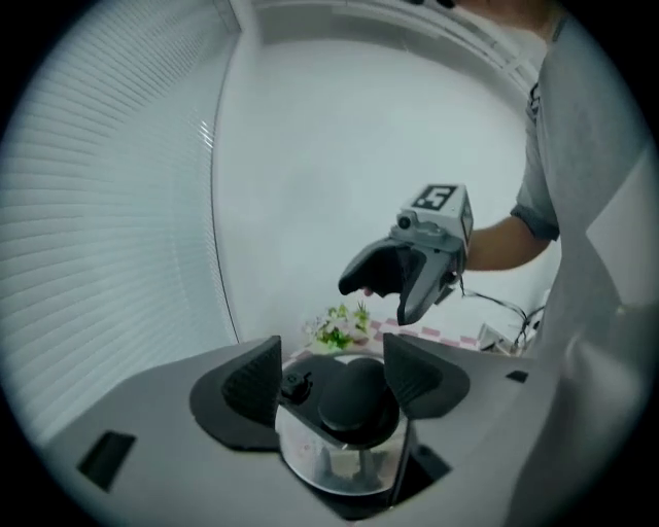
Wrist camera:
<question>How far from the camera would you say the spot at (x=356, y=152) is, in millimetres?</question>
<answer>That's 687 millimetres.</answer>
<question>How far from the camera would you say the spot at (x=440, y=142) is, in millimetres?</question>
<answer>That's 636 millimetres.</answer>
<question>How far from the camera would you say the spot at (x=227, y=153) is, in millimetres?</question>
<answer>That's 485 millimetres.</answer>
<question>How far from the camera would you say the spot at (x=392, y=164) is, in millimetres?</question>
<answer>That's 687 millimetres.</answer>
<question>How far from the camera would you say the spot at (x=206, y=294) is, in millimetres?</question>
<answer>That's 423 millimetres.</answer>
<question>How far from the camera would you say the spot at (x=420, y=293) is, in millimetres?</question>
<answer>That's 122 millimetres.</answer>
